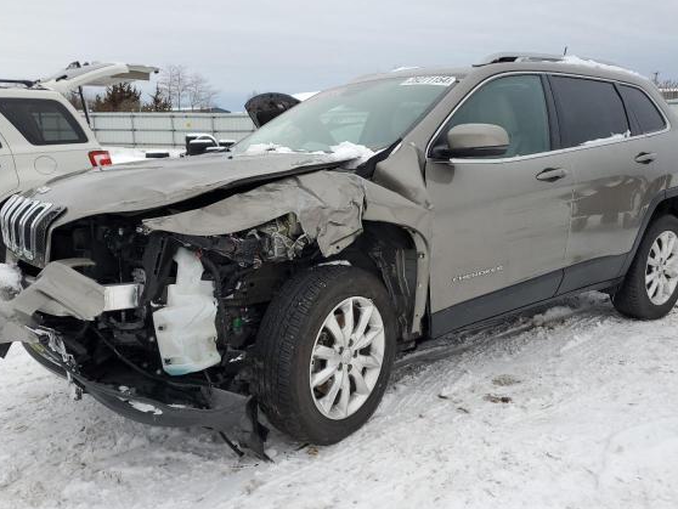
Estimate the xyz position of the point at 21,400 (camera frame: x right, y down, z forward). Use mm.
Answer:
(-1755, 805, 3404)

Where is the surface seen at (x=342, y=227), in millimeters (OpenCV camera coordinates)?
(13, -113, 2610)

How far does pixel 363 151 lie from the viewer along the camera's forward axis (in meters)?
3.06

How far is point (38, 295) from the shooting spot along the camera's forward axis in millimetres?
2287

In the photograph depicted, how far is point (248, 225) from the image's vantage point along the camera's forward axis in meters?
2.41

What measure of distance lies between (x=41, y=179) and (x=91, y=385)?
4.33 metres

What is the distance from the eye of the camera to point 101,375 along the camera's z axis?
2658 mm

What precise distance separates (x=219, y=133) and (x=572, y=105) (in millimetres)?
25234

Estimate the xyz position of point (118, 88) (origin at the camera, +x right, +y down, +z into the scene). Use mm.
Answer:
(-12813, -9671, 35621)

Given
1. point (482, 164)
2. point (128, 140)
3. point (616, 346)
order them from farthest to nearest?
point (128, 140) → point (616, 346) → point (482, 164)

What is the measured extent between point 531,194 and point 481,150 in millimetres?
661

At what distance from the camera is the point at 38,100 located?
617 cm

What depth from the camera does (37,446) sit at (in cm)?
290

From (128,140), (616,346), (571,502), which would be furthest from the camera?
(128,140)

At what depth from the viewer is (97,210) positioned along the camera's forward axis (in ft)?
7.77

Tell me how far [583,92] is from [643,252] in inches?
50.0

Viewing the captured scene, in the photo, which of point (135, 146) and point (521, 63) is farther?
point (135, 146)

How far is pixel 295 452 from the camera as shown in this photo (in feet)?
9.16

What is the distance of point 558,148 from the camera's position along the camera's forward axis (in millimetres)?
3750

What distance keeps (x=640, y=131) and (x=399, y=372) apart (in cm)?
253

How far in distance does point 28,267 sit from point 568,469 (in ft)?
8.68

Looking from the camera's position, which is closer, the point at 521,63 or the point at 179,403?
the point at 179,403

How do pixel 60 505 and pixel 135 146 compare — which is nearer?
pixel 60 505
